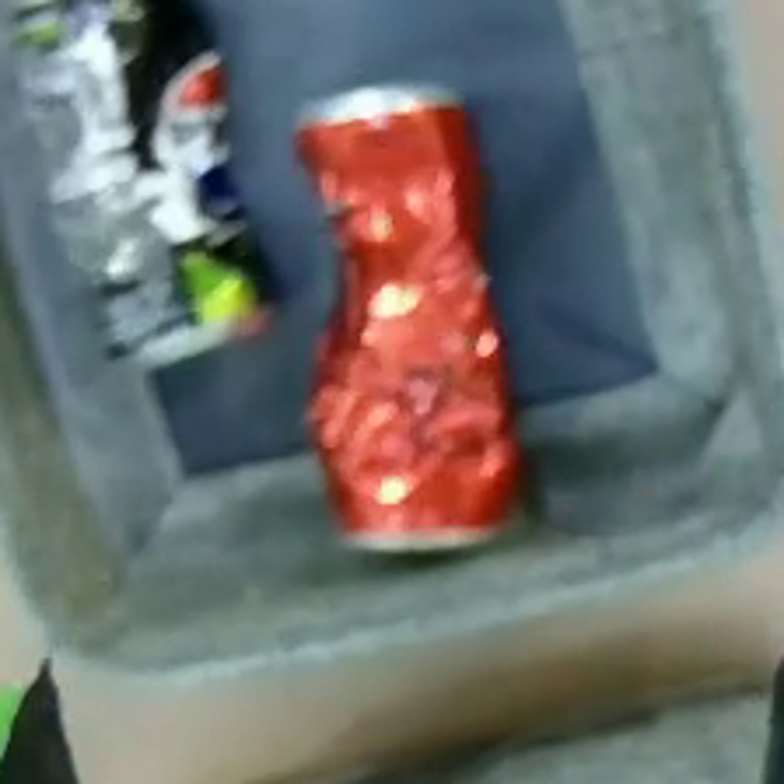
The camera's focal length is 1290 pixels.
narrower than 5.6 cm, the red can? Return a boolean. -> True
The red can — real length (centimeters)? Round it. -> Around 13 cm.
